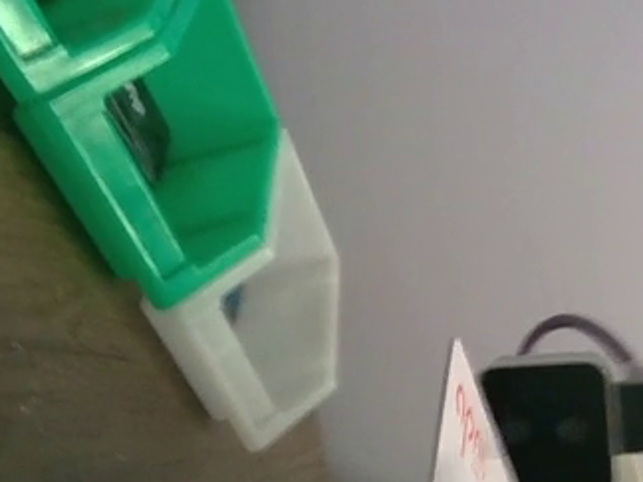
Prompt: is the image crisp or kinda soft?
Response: It's fairly soft and blurry, with little fine detail.

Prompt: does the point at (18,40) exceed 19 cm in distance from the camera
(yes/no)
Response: yes

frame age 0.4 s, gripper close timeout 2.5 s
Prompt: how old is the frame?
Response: The frame is 0.4 s old.

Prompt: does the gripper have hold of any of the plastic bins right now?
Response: no, none of them

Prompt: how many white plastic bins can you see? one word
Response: One

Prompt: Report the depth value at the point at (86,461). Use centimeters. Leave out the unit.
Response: 37.0

